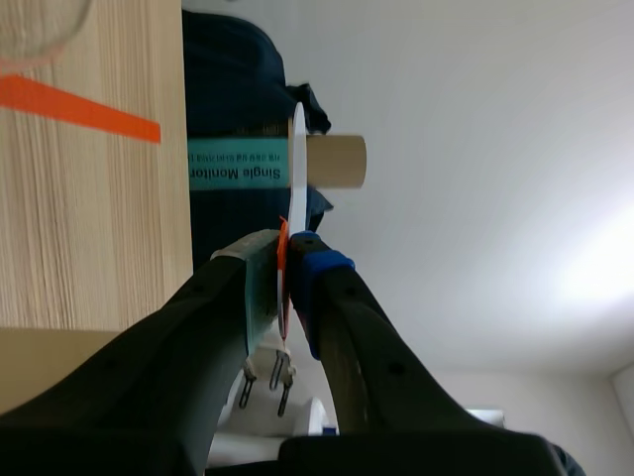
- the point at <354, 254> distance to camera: 144.2 centimetres
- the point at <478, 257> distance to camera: 141.4 centimetres
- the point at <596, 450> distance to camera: 209.6 centimetres
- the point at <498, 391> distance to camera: 229.3 centimetres
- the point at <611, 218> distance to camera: 120.9 centimetres
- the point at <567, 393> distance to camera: 225.2 centimetres
